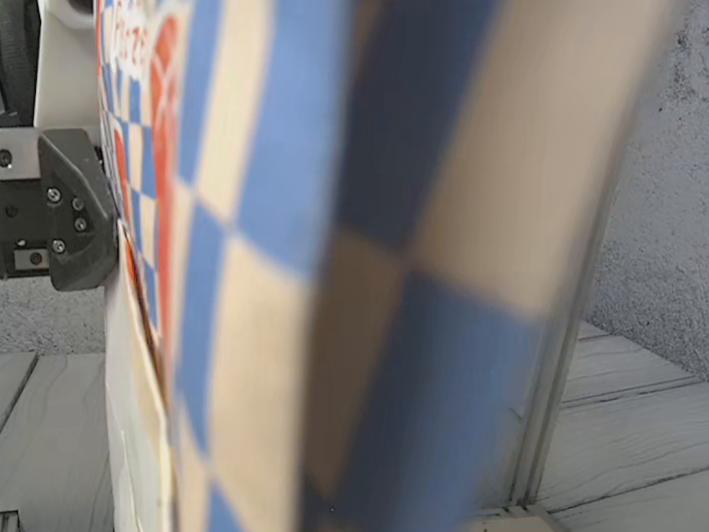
(1) Under 20 inches from the camera, the point at (532, 440)?
Solution: no
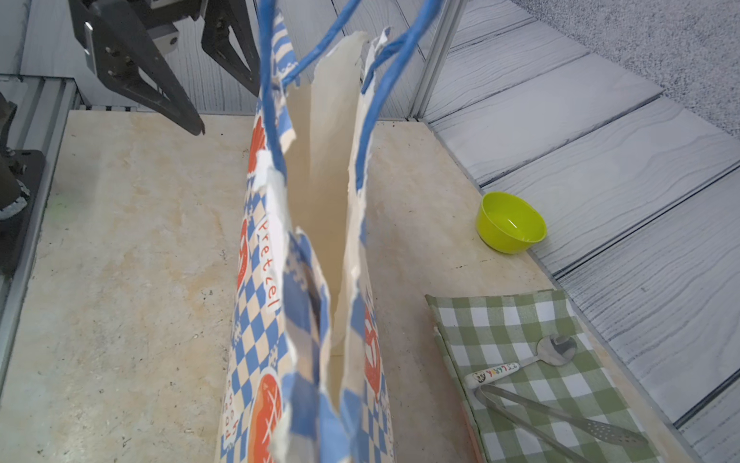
(2) Under 54 inches from the camera, the point at (500, 62)?
Solution: yes
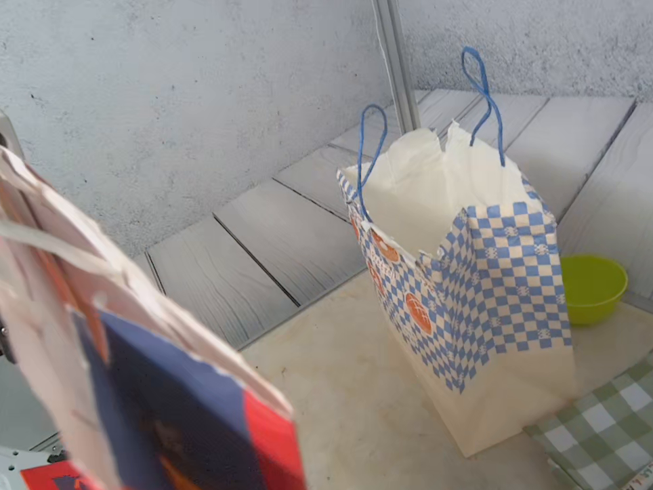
(3) Under 13 inches from the camera, the point at (182, 113)?
Solution: no
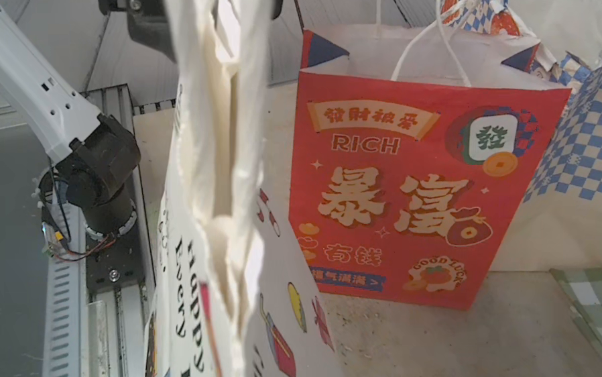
(4) Under 40 inches from the camera, the point at (408, 122)?
Solution: yes
